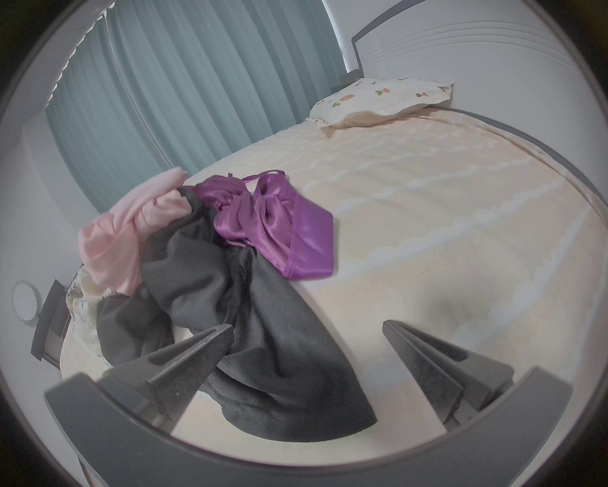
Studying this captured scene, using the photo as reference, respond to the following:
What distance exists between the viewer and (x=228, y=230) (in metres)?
0.15

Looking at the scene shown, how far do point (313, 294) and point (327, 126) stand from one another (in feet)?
1.48

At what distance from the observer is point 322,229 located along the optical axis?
142 millimetres

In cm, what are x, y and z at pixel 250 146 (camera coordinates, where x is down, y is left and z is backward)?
(-59.2, 31.7, -87.8)

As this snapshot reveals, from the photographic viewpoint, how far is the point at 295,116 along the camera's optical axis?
1.13 meters

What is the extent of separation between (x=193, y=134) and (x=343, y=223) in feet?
5.33

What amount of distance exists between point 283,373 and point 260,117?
4.988 feet

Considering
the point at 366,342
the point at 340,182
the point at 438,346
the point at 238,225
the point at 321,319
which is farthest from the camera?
the point at 340,182

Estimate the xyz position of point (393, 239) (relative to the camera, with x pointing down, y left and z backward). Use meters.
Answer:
(-0.004, -0.077, -0.128)

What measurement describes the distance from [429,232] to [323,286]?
102 mm

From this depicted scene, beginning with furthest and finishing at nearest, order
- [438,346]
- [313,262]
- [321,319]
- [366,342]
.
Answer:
[313,262], [321,319], [366,342], [438,346]

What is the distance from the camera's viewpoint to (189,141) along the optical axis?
1112 millimetres

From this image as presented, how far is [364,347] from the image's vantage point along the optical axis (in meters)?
0.09

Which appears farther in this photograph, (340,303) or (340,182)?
(340,182)

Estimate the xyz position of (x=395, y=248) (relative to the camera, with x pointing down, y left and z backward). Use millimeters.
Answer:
(4, -74, -122)

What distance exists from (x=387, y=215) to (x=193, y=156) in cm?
169.9

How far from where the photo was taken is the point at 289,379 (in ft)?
0.25

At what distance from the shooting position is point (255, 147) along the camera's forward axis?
739mm

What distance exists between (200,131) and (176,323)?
1.59m

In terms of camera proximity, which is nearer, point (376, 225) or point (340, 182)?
point (376, 225)

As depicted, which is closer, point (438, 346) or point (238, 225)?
point (438, 346)

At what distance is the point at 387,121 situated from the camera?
382 millimetres

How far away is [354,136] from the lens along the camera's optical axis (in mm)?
348
